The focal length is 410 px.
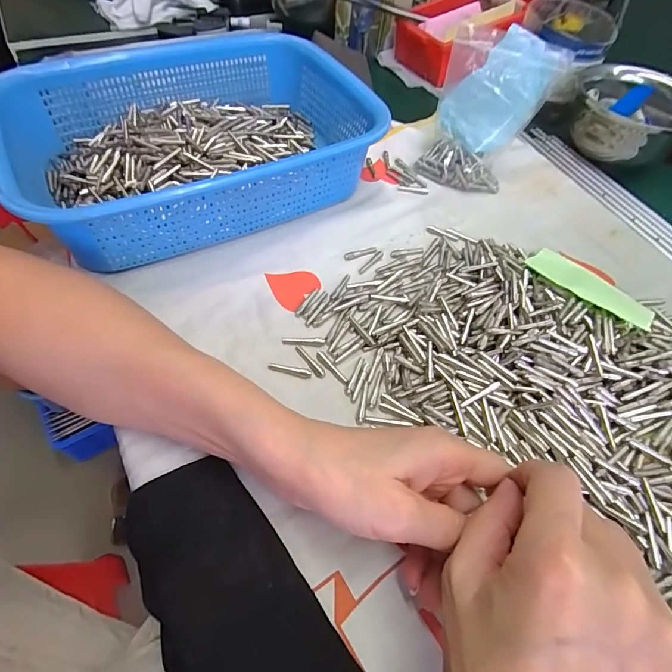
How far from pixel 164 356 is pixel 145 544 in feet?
0.32

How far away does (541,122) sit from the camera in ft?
1.61

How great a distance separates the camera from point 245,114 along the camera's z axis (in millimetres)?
410

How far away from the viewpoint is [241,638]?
18.9 centimetres

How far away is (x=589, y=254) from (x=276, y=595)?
0.36m

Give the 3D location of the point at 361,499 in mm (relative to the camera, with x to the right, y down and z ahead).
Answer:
(11, 70, 176)

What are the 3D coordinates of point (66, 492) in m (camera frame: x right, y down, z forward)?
(-0.602, 0.351, 0.918)

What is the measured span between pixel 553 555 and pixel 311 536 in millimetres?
125

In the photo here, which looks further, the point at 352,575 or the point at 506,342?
the point at 506,342

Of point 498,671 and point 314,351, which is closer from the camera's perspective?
point 498,671

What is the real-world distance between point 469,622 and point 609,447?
0.542ft

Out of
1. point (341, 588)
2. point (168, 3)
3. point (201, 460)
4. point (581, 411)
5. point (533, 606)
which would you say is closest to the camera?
point (533, 606)

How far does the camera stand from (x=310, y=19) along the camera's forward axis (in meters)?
0.56

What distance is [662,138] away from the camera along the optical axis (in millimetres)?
385

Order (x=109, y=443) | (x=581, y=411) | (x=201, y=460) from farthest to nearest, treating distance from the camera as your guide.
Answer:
(x=109, y=443) > (x=581, y=411) > (x=201, y=460)

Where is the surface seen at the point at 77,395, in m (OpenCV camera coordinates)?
(-0.144, 0.033, 0.229)

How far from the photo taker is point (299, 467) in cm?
18.1

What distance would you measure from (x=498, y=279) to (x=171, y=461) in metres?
0.26

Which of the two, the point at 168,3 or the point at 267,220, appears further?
the point at 168,3

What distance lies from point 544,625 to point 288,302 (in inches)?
9.26

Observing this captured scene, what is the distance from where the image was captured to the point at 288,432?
0.19 m

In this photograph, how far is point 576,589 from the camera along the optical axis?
129 millimetres

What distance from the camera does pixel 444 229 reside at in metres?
0.36
